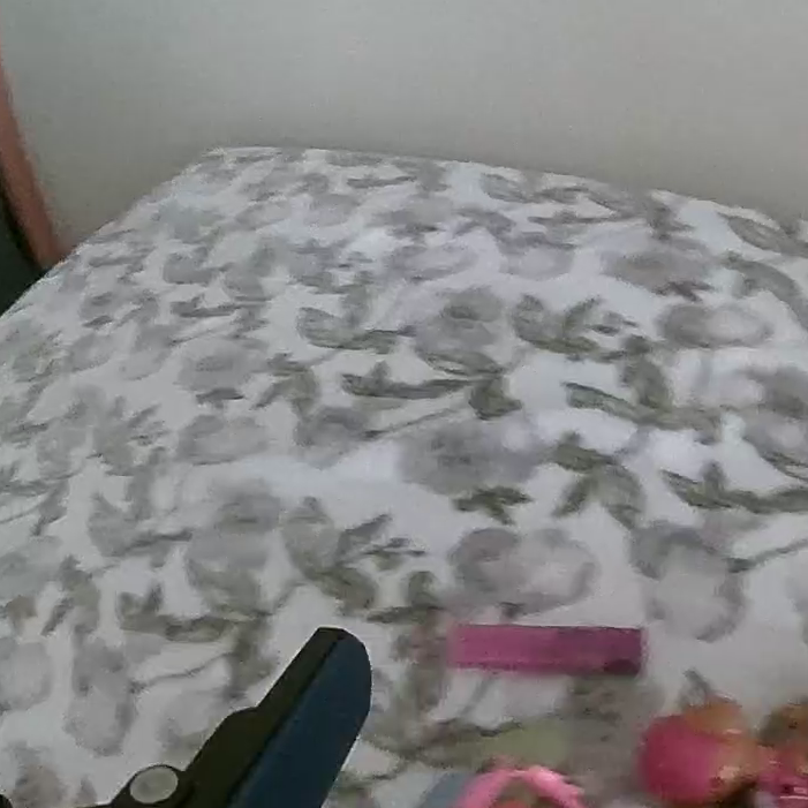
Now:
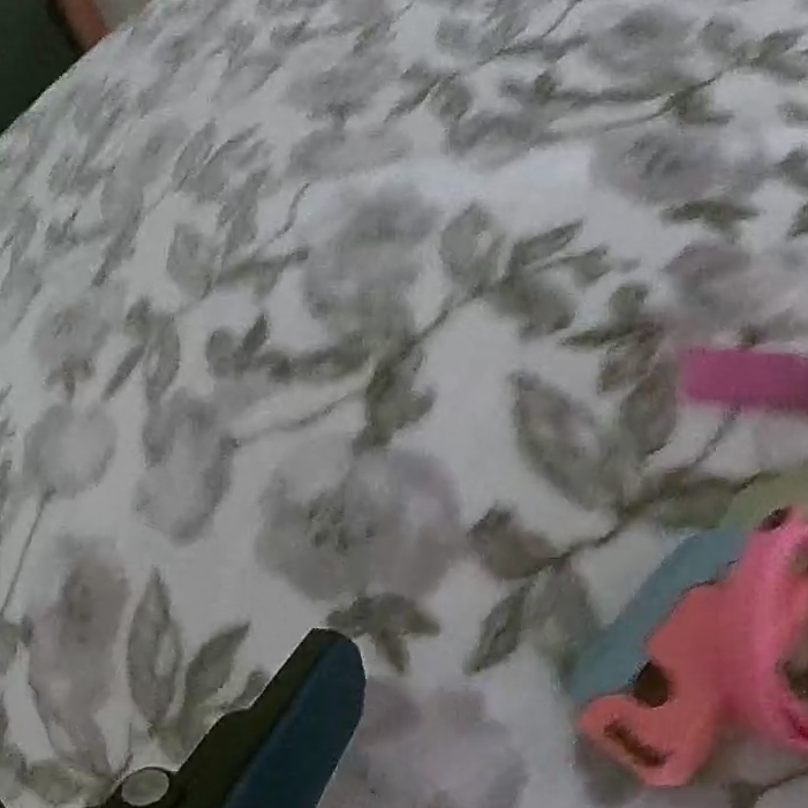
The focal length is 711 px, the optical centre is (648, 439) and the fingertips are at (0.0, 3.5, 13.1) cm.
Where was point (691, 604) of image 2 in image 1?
out of view
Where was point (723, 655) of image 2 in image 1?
out of view
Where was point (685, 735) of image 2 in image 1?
out of view
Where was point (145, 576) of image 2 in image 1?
[78, 782]
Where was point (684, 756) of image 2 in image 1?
out of view
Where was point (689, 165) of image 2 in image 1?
[476, 458]
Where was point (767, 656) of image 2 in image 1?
out of view
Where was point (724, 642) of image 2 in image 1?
out of view
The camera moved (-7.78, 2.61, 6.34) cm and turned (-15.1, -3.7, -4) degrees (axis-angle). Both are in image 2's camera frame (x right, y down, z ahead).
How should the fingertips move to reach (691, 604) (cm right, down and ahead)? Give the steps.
Same point in image 1: out of view, so can't triangulate
Depth ≈ 18.4 cm
Right of the camera = (x − centre x) × depth ÷ focal length = (691 − 648) × 18.4 ÷ 711 = 1.1 cm
Down from the camera = (y − centre y) × depth ÷ focal length = (604 − 439) × 18.4 ÷ 711 = 4.3 cm
Offset = (right, down, depth) − fingertips = (1.1, 4.3, 18.4) − (0.0, 3.5, 13.1) = (1.1, 0.8, 5.3) cm
Between the fingers? no
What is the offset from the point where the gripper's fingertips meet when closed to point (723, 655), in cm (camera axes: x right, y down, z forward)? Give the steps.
Same point in image 1: out of view, so can't triangulate
Depth ≈ 17.7 cm
Right of the camera ≈ 1.9 cm
Down from the camera ≈ 5.6 cm
Offset = (right, down, depth) − fingertips = (1.9, 5.6, 17.7) − (0.0, 3.5, 13.1) = (1.9, 2.1, 4.6) cm
Between the fingers? no
